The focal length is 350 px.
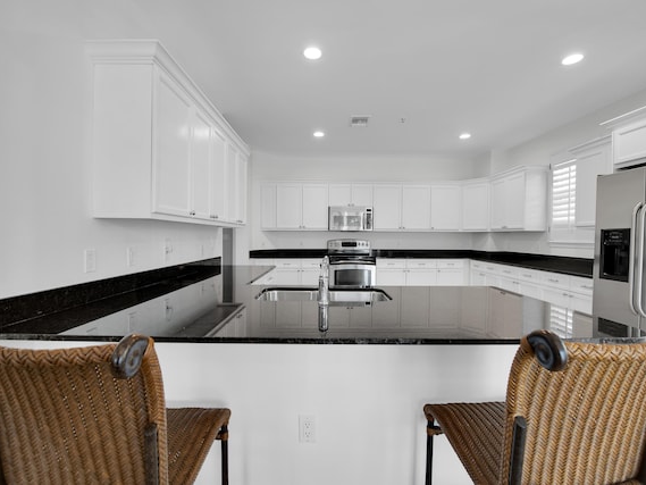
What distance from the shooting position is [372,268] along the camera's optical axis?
533 centimetres

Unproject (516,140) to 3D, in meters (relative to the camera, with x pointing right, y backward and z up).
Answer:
(2.70, -4.91, 1.43)

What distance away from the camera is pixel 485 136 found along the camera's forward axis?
4743 millimetres

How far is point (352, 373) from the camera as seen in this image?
1.36 meters

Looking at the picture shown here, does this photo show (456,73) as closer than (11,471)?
No

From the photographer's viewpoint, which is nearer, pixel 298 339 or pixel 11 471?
pixel 11 471

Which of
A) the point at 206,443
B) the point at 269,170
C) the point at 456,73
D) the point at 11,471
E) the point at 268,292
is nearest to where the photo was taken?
the point at 11,471

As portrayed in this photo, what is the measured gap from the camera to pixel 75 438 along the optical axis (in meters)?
0.69

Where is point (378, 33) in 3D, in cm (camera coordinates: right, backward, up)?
(38, -241, 143)

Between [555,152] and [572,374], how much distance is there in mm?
4597

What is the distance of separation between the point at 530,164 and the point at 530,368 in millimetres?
5025

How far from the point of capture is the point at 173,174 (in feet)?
6.60

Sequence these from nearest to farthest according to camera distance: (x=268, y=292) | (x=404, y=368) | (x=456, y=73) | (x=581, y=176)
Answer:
1. (x=404, y=368)
2. (x=268, y=292)
3. (x=456, y=73)
4. (x=581, y=176)

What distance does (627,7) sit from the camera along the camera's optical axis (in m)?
2.10

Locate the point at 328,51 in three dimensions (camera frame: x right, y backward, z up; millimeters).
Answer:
(42, -2628, 1429)

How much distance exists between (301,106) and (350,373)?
3052mm

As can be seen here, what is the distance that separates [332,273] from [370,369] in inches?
153

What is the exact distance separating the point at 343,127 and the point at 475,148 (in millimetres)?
2276

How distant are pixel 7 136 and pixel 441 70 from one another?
2.88 m

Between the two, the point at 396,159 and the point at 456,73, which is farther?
the point at 396,159

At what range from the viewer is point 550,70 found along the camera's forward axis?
2.89 metres

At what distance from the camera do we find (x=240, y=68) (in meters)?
2.90

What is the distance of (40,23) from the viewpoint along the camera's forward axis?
4.93 feet
